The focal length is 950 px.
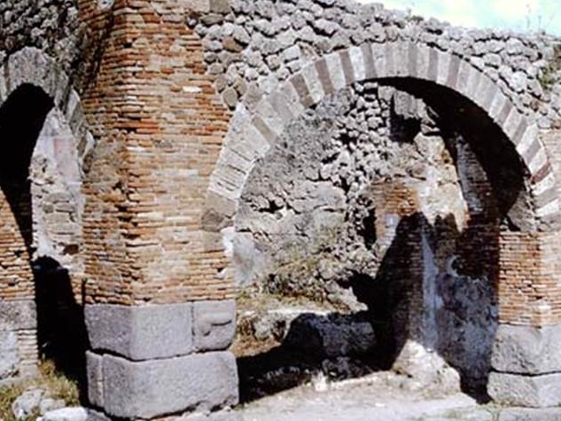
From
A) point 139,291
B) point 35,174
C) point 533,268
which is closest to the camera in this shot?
point 139,291

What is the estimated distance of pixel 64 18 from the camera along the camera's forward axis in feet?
28.7

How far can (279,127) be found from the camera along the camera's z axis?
338 inches

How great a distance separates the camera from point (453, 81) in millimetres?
9858

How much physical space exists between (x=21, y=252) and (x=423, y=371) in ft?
17.2

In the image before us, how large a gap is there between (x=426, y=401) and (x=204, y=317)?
4.23 meters

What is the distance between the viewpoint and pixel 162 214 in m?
7.98

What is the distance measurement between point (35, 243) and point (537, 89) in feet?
24.9

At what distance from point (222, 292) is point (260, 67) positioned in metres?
2.05

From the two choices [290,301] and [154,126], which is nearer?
[154,126]

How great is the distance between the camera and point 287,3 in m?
8.81

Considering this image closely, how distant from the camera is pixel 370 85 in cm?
1501

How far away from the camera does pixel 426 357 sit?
12263 millimetres

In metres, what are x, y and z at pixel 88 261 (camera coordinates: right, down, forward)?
(-1.72, 0.45, 8.39)

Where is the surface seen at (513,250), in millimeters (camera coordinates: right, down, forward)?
(2568, 442, 10604)

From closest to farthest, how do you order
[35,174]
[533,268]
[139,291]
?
[139,291] → [533,268] → [35,174]

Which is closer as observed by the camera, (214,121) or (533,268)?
(214,121)

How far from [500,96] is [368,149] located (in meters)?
5.26

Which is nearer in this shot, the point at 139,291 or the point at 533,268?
the point at 139,291

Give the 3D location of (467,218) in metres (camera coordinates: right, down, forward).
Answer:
(2.30, 0.10, 11.82)

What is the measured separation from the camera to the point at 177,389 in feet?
25.9

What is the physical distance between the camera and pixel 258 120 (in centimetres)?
850

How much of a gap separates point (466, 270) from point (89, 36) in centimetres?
577
